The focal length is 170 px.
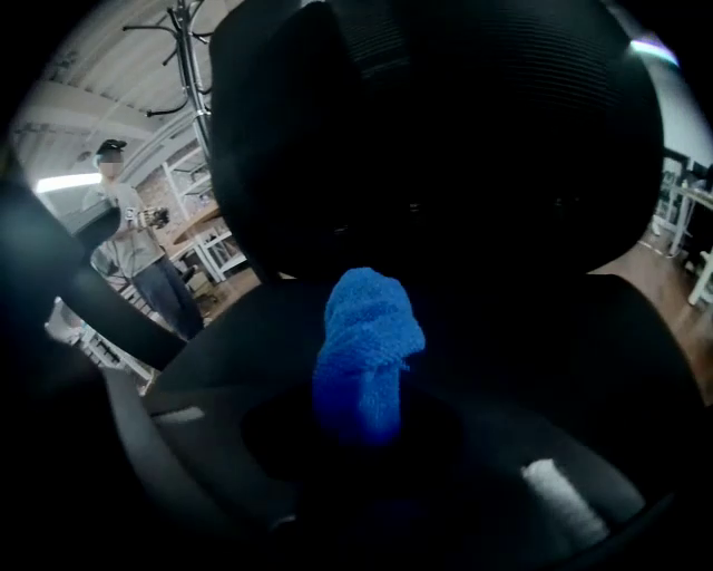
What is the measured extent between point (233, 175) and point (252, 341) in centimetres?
18.1

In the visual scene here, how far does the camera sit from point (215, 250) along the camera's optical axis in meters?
2.25

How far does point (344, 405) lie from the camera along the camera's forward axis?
6.6 centimetres

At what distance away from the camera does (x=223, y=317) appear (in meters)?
0.20

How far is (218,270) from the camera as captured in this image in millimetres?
2136

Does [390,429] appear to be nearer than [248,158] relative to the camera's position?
Yes

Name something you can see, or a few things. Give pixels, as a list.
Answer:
- person (138, 261)
- black backrest (447, 134)

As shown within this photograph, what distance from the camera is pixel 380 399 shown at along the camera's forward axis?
67mm

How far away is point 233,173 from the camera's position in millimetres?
139

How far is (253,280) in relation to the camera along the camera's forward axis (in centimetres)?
177.5

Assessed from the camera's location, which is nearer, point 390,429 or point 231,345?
point 390,429

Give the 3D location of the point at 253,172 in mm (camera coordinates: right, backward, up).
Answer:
(-107, -137, 113)

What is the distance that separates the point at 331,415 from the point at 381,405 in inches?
0.96

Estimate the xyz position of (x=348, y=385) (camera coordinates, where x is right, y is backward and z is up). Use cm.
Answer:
(-0.5, -6.7, -4.4)

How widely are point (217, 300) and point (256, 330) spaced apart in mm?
2162

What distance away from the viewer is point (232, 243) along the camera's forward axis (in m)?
2.44

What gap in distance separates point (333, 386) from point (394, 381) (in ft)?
0.09
